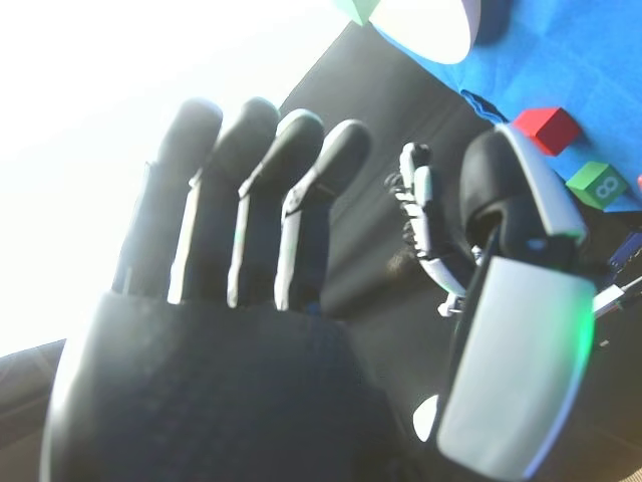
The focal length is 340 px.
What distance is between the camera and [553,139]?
0.278 metres

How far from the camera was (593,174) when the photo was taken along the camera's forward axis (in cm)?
29.6

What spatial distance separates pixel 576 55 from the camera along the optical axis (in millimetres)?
204

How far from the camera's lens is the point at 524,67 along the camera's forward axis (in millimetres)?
258

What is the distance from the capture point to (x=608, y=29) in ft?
0.554

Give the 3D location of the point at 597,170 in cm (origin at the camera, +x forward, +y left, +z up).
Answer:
(29.5, -24.1, 8.6)

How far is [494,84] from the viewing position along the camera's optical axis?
1.050 ft

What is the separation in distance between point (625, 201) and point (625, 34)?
0.206 m

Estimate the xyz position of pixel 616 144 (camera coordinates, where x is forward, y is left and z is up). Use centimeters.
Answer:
(25.3, -22.3, 9.5)

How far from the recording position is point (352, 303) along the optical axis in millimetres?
839

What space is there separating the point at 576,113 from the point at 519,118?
67 mm

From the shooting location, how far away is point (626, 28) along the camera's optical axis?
16.1 centimetres

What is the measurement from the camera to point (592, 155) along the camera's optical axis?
11.77 inches

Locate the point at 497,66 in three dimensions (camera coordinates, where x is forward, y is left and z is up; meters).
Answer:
(0.284, -0.144, 0.172)

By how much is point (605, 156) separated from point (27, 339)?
934 mm
